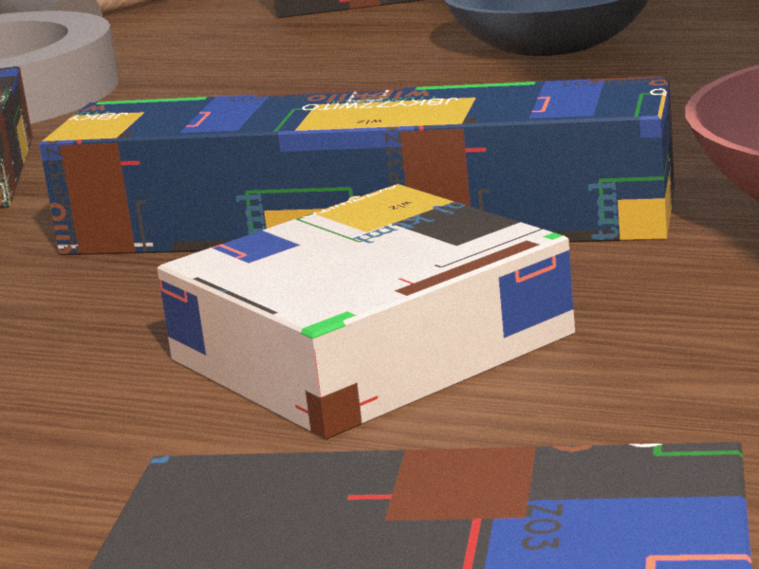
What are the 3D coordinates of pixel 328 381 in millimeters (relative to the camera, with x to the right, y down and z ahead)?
(-12, 23, 412)

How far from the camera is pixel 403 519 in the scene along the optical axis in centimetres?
30.9

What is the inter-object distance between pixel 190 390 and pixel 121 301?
0.073 meters

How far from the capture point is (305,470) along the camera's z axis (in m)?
0.330

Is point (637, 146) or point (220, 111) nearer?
point (637, 146)

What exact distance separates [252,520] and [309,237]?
0.534 feet

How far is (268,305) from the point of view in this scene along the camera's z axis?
0.425 meters

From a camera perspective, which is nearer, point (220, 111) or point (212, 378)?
point (212, 378)

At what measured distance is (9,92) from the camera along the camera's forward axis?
64.2cm

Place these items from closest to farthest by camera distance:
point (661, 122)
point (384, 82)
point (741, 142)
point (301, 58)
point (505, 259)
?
1. point (505, 259)
2. point (661, 122)
3. point (741, 142)
4. point (384, 82)
5. point (301, 58)

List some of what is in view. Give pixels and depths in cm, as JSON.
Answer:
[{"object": "bowl", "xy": [545, 25], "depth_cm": 69.7}]

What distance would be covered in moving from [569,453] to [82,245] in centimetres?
26.6

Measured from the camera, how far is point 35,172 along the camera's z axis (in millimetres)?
646

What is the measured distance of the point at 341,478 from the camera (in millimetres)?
325

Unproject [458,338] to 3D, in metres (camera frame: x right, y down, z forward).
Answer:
(0.019, 0.013, 0.434)

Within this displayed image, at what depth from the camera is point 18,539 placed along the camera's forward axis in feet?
1.271

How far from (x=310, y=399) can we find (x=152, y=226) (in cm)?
14.9

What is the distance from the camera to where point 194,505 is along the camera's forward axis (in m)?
0.321
